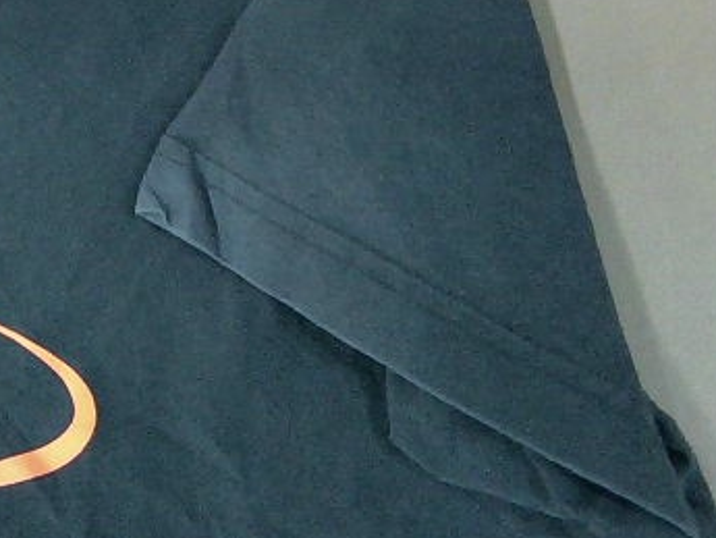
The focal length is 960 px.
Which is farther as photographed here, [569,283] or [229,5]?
[229,5]

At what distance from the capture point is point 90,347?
278mm

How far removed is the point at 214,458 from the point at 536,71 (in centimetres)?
13.8

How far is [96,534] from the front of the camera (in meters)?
0.27

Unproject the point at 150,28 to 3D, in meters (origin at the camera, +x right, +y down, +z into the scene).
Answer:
(-0.064, -0.074, 0.289)

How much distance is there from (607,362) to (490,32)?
0.09 metres

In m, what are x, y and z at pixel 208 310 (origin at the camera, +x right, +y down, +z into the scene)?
(-0.043, 0.012, 0.275)

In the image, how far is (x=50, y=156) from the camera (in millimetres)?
287

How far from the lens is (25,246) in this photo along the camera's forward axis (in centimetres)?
28.4

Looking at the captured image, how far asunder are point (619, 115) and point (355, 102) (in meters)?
0.07

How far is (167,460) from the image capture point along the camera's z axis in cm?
27.1

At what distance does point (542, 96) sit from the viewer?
0.861 ft

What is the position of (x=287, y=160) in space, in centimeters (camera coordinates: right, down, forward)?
(-2.0, -3.0, 26.6)

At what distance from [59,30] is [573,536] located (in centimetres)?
21.0

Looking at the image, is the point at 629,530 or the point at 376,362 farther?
the point at 376,362

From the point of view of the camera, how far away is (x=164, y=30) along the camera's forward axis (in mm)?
288

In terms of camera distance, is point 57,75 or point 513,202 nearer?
point 513,202

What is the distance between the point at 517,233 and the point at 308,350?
2.59 inches

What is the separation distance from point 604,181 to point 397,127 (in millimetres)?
60

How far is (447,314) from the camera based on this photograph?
0.25 meters

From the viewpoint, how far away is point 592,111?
0.28m
